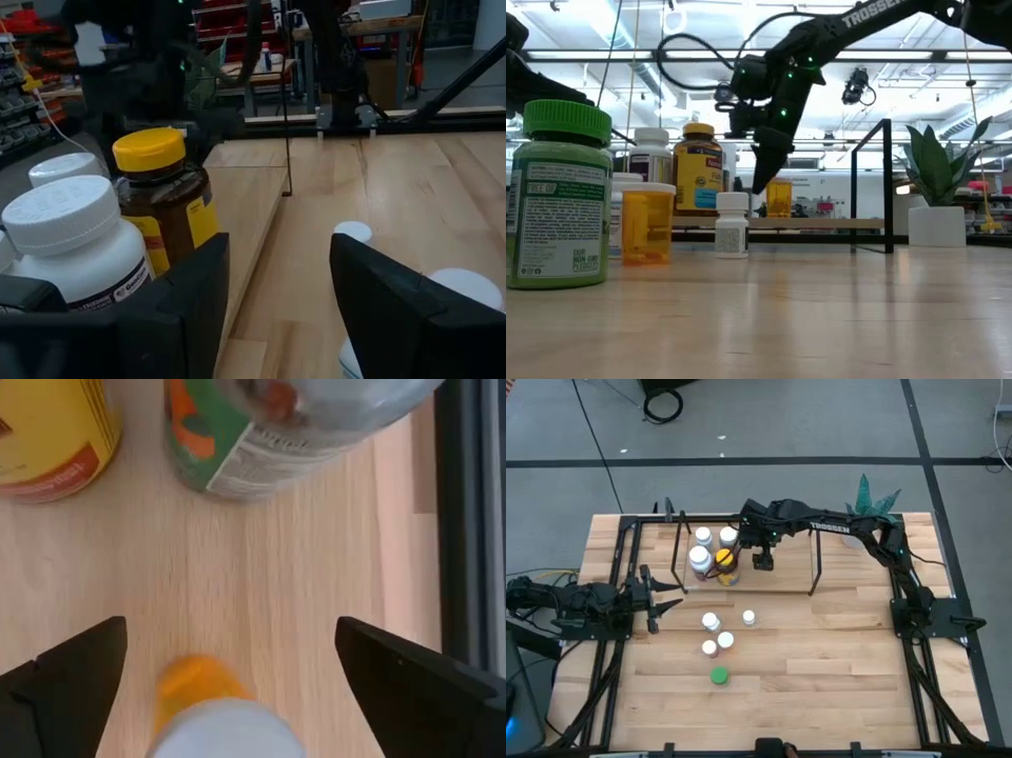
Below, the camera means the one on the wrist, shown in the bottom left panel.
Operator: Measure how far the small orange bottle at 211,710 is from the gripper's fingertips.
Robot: Distance is 1.2 inches.
